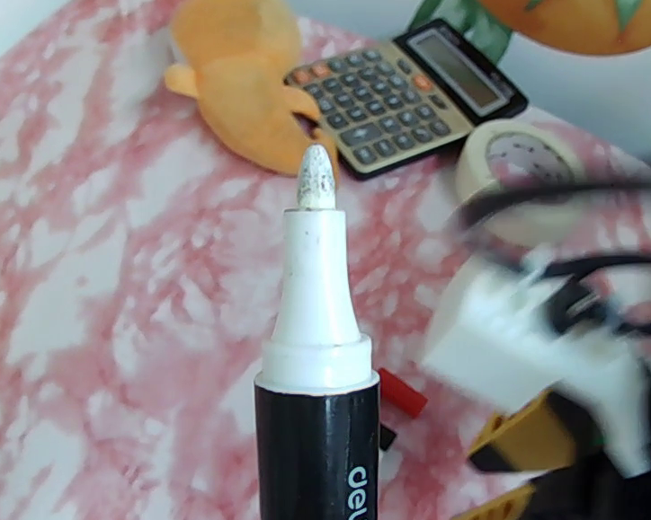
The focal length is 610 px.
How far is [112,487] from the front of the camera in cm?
33.4

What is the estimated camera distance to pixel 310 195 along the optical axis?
72mm

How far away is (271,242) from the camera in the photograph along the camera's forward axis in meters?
0.449

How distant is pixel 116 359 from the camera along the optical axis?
382 millimetres

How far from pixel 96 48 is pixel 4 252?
259 mm

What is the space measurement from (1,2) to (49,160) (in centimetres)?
23.1

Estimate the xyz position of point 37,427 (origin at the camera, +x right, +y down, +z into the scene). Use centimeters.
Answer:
(-18.5, 10.5, 34.6)

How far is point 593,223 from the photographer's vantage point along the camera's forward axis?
0.507 meters

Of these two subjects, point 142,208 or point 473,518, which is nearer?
point 473,518

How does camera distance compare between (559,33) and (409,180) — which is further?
(559,33)

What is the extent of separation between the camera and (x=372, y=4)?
626 mm

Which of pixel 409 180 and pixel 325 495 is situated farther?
pixel 409 180

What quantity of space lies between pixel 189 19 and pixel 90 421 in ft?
1.097

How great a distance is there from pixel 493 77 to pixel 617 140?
18.7 cm

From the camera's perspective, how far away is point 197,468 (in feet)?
1.143

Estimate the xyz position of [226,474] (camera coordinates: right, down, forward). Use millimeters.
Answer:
(-60, 129, 349)

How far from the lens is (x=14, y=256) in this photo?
41.5 centimetres
